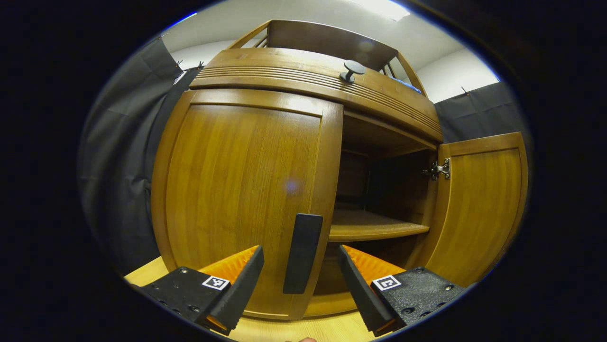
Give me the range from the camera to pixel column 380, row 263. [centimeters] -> Looks like 9.3 centimeters.
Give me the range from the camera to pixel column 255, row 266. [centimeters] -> Looks like 11.0 centimeters.
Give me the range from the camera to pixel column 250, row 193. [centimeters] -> Looks like 20.4 centimeters.
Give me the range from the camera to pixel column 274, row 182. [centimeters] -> Looks like 21.1 centimeters.
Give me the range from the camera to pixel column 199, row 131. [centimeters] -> Looks like 18.5 centimeters.
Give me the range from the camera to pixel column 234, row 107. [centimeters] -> Looks like 19.5 centimeters.
